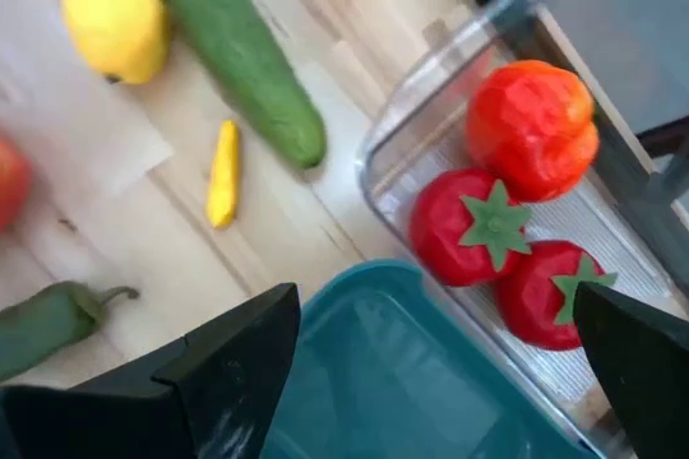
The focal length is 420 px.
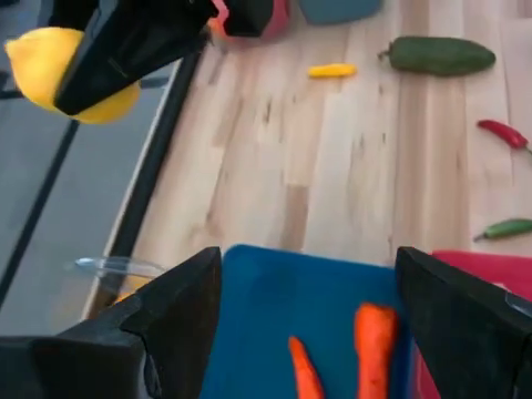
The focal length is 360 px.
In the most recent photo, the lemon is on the left.
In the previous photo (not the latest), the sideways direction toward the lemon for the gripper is left.
